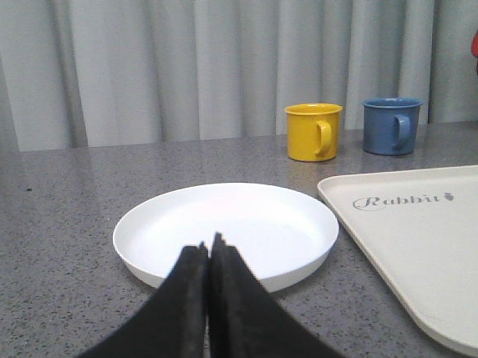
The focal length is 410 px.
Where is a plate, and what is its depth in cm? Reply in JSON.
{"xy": [283, 231], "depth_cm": 36.4}
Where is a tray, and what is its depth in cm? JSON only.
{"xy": [412, 220], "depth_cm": 36.3}
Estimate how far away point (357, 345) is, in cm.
22.7
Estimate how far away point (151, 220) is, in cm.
38.8
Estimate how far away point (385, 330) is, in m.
0.237
